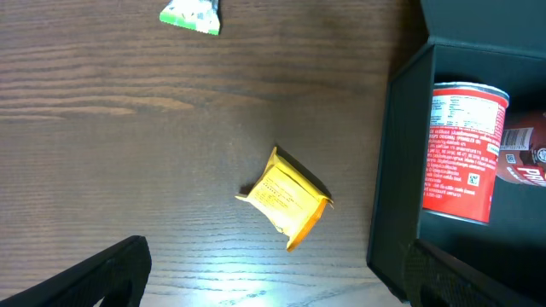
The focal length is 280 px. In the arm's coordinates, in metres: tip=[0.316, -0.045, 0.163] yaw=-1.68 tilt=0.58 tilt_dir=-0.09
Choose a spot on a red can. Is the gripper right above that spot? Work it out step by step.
Red can: at (469, 103)
Spot straight below the gripper: (276, 213)
Error right in the image ~ 0.144 m
Error up in the image ~ 0.085 m
Image right, in the arm's axes = (cos(yaw), sin(yaw)) = (cos(-1.68), sin(-1.68)) = (-0.109, -0.994)
Image up, in the arm's axes = (-sin(yaw), cos(yaw)) = (0.994, -0.109)
Move = error right * image right + error up * image up = 0.144 * (-0.109, -0.994) + 0.085 * (0.994, -0.109) = (0.069, -0.152) m
Target = tip + move = (0.316, -0.045) + (0.069, -0.152) = (0.385, -0.197) m
Distance to move = sqrt(0.069**2 + (-0.152)**2) = 0.167 m
Lined up (within 0.02 m)? 0.167 >= 0.02, so no
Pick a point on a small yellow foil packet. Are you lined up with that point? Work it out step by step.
Small yellow foil packet: at (285, 196)
Spot straight below the gripper: (276, 213)
Error right in the image ~ 0.009 m
Error up in the image ~ 0.014 m
Image right, in the arm's axes = (cos(yaw), sin(yaw)) = (cos(-1.68), sin(-1.68)) = (-0.109, -0.994)
Image up, in the arm's axes = (-sin(yaw), cos(yaw)) = (0.994, -0.109)
Move = error right * image right + error up * image up = 0.009 * (-0.109, -0.994) + 0.014 * (0.994, -0.109) = (0.013, -0.010) m
Target = tip + move = (0.316, -0.045) + (0.013, -0.010) = (0.329, -0.055) m
Distance to move = sqrt(0.013**2 + (-0.010)**2) = 0.016 m
Lined up (within 0.02 m)? 0.016 < 0.02, so yes
